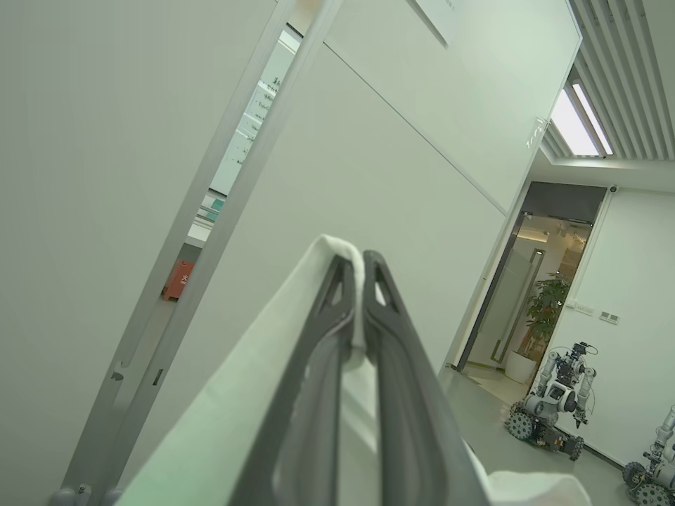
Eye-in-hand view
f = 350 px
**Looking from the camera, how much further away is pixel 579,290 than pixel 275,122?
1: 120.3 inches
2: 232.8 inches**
1: 120.3 inches

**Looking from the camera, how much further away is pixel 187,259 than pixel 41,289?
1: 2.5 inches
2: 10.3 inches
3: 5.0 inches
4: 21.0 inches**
3: 5.0 inches

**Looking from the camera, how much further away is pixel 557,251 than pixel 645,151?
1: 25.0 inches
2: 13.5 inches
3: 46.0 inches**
3: 46.0 inches

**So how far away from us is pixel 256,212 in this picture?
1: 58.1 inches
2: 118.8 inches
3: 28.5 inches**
3: 28.5 inches

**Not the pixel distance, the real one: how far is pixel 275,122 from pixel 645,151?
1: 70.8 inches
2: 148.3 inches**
2: 148.3 inches

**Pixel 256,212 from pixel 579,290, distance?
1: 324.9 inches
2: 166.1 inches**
2: 166.1 inches

